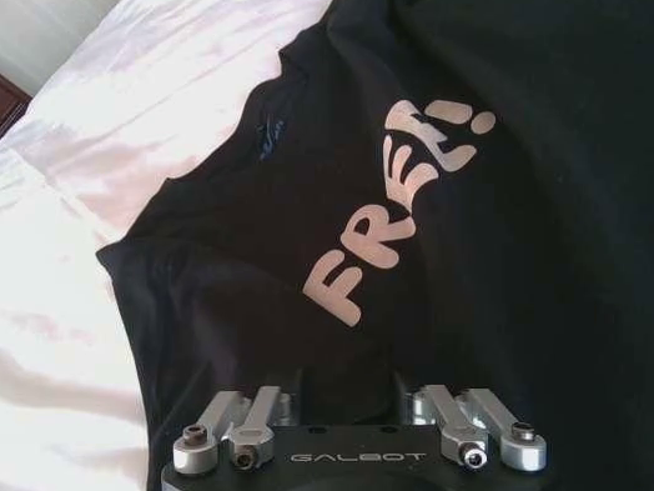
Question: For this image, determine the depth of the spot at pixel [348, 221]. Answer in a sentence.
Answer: The spot at pixel [348, 221] appears at a camera distance of 0.29 metres.

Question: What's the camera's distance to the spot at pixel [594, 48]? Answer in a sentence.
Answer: In camera coordinates, the spot at pixel [594, 48] has a depth of 0.24 metres.

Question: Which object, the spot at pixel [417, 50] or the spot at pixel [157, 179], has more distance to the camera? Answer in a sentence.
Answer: Seen from the camera, of the spot at pixel [417, 50] and the spot at pixel [157, 179] the further one is the spot at pixel [157, 179].

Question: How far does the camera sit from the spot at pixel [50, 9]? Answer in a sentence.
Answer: Looking through the camera, the spot at pixel [50, 9] is about 2.83 metres away.

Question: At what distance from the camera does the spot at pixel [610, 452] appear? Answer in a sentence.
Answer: The range from the camera to the spot at pixel [610, 452] is 0.15 metres.

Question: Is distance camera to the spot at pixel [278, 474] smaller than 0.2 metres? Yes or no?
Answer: Yes

